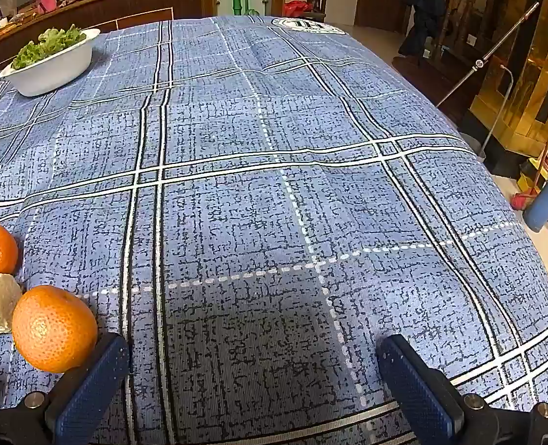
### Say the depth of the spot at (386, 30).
Roughly 3625 mm.

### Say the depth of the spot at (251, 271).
Roughly 131 mm.

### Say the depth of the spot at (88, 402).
Roughly 62 mm.

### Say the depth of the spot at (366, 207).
Roughly 160 mm.

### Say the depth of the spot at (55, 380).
Roughly 85 mm.

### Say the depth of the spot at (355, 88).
Roughly 254 mm.

